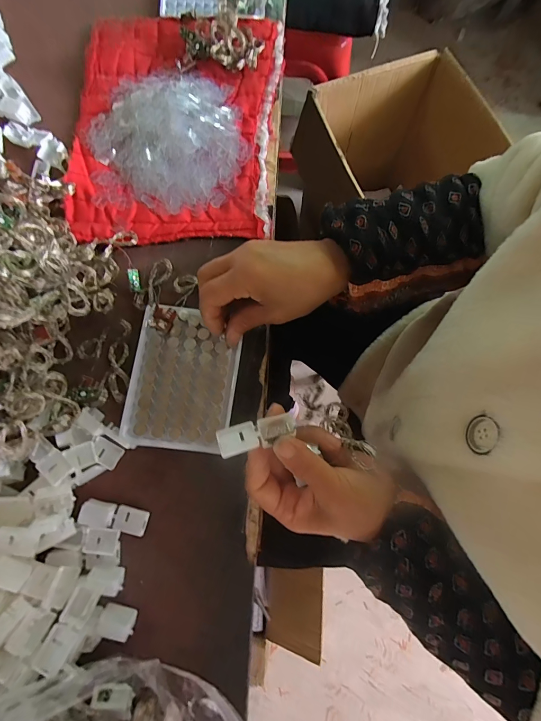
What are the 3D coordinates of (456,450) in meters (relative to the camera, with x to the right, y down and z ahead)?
(0.126, 0.060, 0.217)

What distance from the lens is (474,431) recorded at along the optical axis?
8.03 inches

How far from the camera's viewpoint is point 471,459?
0.206m

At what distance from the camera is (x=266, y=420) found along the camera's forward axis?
24.2cm

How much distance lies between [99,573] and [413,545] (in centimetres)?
25.3

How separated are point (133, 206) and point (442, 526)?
0.412m

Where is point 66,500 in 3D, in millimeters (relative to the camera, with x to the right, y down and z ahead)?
(-169, 116, 286)

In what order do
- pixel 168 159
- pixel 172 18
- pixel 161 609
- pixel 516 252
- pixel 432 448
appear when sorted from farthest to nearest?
pixel 172 18
pixel 168 159
pixel 161 609
pixel 432 448
pixel 516 252

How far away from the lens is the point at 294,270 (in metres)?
0.258

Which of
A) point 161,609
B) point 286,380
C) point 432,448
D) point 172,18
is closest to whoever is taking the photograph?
point 432,448

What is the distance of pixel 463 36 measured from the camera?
1322 mm

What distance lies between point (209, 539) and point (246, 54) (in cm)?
53.5

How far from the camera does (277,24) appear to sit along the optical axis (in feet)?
1.348

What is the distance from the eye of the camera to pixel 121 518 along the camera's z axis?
0.297 metres

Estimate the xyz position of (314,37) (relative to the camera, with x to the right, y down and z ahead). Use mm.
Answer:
(103, -740, 741)

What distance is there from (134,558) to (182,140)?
0.414 metres

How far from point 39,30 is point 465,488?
0.670m

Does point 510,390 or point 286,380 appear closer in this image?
point 510,390

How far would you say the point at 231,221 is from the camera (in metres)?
0.352

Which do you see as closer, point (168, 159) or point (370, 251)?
point (370, 251)

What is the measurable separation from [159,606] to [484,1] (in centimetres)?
206.4

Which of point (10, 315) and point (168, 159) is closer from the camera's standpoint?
point (10, 315)

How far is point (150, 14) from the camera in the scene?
0.421 meters
